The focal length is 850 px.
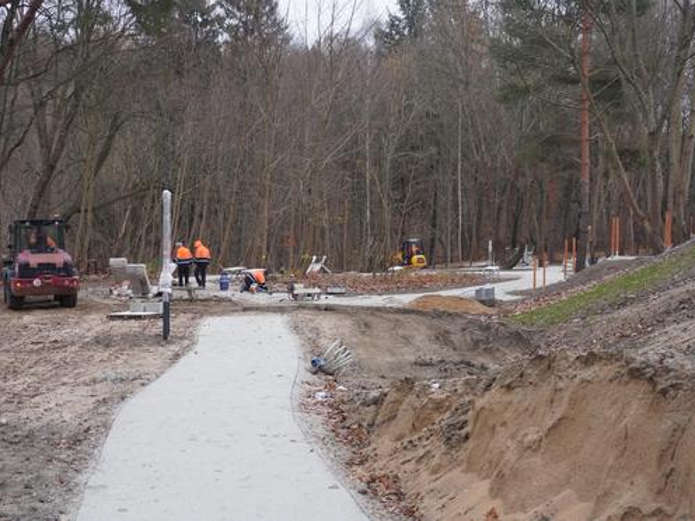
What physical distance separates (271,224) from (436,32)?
15395 mm

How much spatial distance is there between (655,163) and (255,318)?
46.1 ft

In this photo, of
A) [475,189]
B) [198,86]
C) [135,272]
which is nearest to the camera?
[135,272]

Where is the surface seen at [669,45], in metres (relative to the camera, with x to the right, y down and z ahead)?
(11.22, -7.52, 30.17)

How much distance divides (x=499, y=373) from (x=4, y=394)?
765 centimetres

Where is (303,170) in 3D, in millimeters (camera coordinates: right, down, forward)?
(-2178, -4453, 41662)

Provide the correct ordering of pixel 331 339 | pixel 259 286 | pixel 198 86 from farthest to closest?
pixel 198 86, pixel 259 286, pixel 331 339

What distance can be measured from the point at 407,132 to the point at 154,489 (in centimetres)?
4799

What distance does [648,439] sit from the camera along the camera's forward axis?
5489 millimetres

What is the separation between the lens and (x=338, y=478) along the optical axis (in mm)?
7849

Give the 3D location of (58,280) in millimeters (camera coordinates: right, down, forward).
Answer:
(-7740, 544, 22326)

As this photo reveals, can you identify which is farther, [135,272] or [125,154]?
[125,154]

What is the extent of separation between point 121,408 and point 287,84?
33.6 metres

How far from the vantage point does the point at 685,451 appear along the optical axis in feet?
16.9

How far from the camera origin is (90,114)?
36.3m

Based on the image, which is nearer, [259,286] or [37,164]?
[259,286]

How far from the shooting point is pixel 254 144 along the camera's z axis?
43631 millimetres

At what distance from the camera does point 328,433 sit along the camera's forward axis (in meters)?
9.84

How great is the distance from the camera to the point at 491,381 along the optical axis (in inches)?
323

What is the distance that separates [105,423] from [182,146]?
3417cm

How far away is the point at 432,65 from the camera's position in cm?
5049

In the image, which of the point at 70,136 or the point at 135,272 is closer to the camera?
the point at 135,272

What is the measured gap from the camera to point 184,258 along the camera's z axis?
87.4ft
